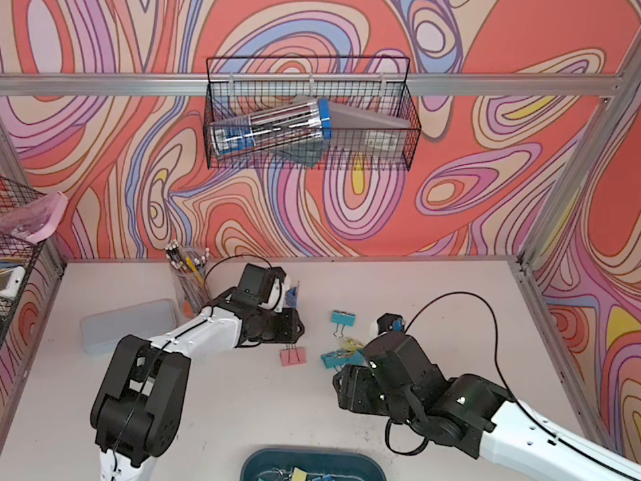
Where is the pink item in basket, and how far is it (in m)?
(33, 221), 0.784 m
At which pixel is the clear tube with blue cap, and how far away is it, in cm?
(307, 121), 79.7 cm
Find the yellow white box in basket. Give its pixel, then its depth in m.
(3, 275), 0.759 m
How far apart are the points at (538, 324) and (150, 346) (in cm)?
92.0
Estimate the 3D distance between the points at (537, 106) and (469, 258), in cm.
39.8
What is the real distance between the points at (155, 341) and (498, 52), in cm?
80.6
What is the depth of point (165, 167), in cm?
107.3
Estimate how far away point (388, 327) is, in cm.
70.9
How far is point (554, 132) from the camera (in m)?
1.010
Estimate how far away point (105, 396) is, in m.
0.590
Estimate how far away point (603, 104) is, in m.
0.938
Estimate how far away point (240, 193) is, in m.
1.120
